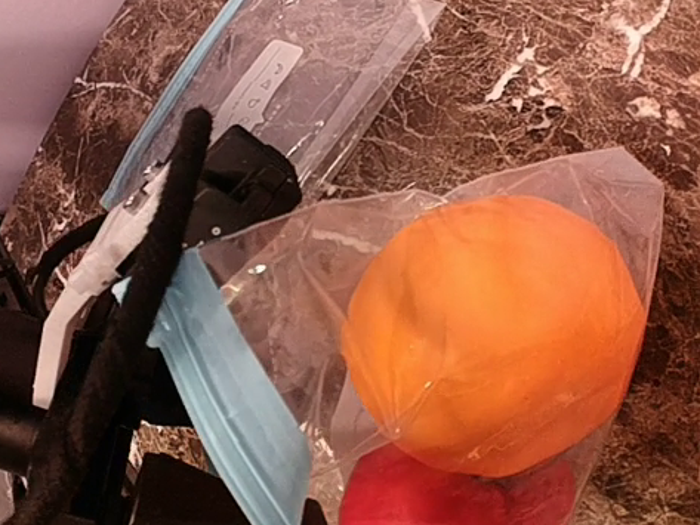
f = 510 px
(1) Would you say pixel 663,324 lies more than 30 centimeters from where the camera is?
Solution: no
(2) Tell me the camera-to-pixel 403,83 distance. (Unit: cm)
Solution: I'd say 26.6 centimeters.
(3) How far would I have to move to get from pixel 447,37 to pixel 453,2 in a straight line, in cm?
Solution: The distance is about 2.6 centimeters.
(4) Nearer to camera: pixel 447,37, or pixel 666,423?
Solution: Looks like pixel 666,423.
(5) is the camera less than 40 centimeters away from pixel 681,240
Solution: yes
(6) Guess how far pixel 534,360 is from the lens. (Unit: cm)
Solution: Roughly 12.1 centimeters.
